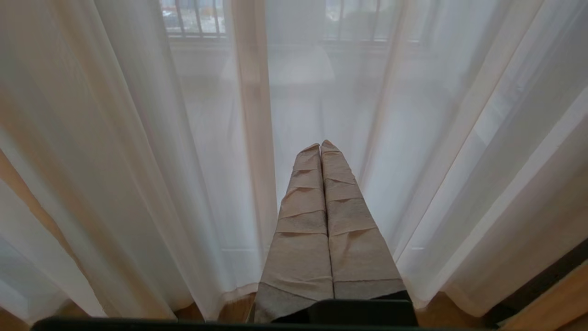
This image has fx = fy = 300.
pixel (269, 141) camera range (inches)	22
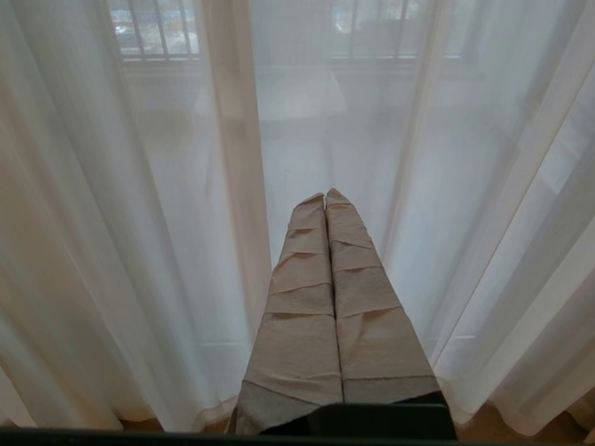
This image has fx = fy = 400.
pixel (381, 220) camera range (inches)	24
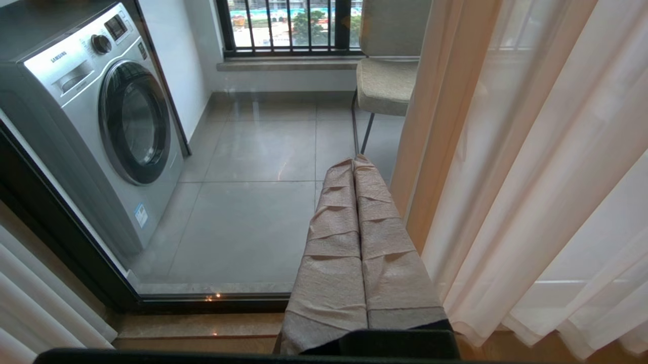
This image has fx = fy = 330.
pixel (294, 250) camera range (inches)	48
